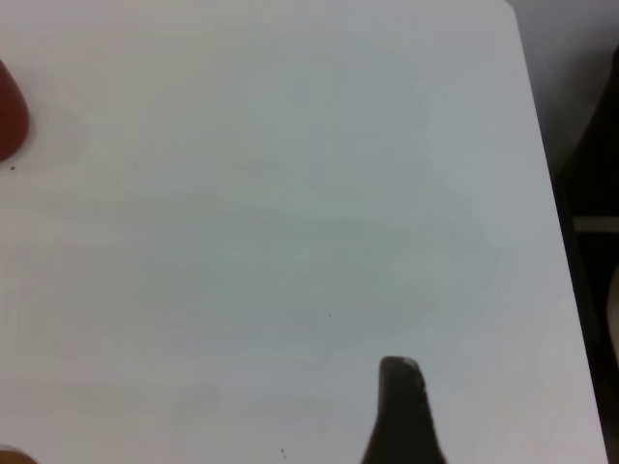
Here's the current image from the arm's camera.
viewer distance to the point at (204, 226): 500 millimetres
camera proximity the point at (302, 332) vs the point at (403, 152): the point at (302, 332)
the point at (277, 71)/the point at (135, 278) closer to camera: the point at (135, 278)
